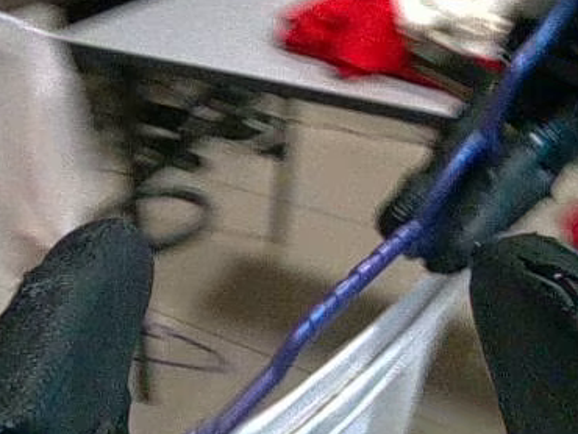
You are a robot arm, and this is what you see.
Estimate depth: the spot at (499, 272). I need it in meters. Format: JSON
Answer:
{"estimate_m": 0.091}
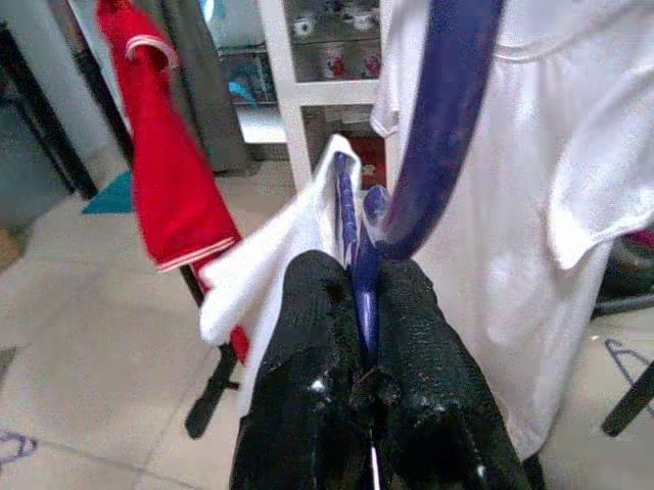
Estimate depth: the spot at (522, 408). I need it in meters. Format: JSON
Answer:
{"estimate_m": 0.741}
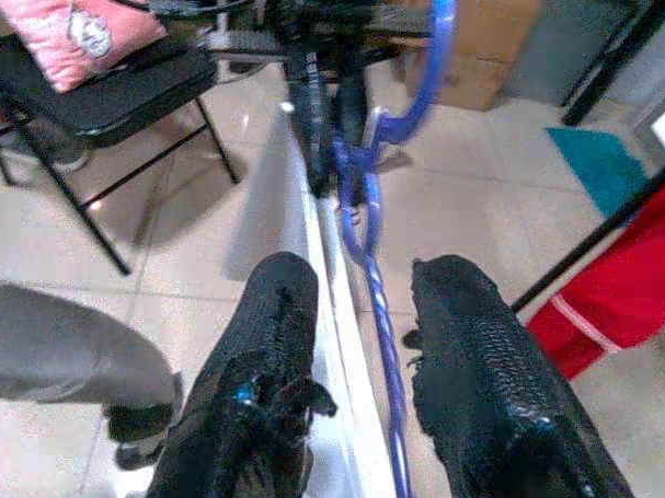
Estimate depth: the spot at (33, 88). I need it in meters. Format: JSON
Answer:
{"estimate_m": 0.847}
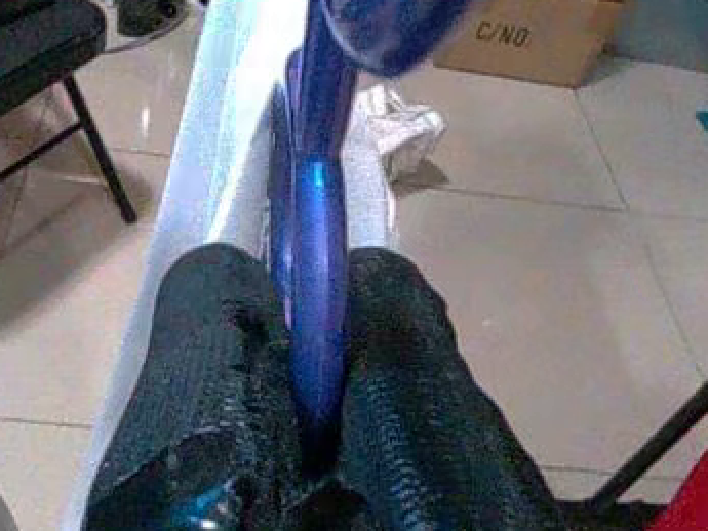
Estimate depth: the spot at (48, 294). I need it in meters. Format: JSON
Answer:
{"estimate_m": 1.185}
